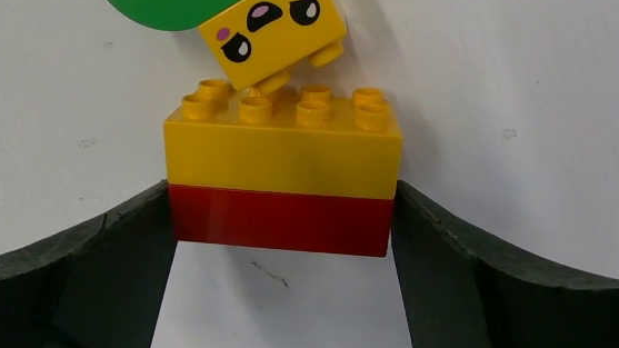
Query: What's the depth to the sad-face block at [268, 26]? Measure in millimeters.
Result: About 104 mm.
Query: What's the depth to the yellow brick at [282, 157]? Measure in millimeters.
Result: About 118 mm.
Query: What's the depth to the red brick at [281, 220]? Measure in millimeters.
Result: About 125 mm.
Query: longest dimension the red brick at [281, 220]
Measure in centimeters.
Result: About 6.3 cm.
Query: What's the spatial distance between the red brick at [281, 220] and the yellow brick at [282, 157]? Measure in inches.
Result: About 0.8 in.
